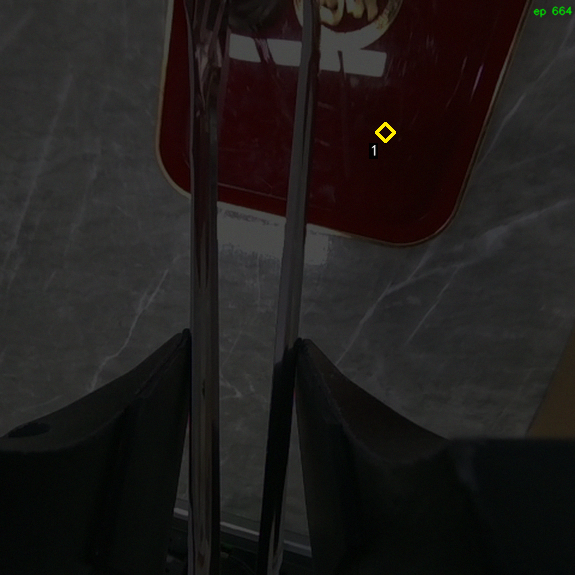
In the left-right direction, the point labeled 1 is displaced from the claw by 6.9 centimetres to the right.
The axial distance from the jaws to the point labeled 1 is 14.4 centimetres.
